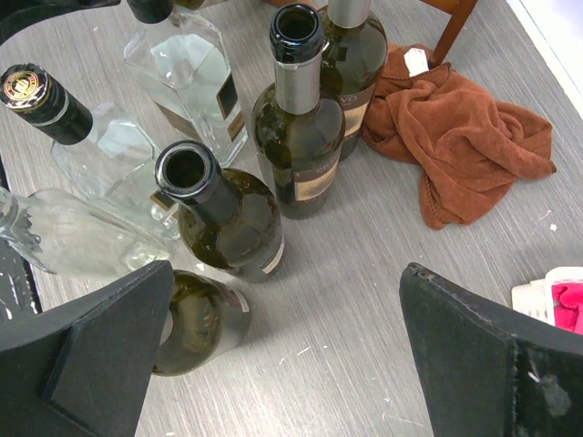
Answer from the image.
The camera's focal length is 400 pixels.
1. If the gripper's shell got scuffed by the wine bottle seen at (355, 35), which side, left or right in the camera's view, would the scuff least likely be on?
Left.
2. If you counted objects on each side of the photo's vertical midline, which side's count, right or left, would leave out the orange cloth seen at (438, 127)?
Left.
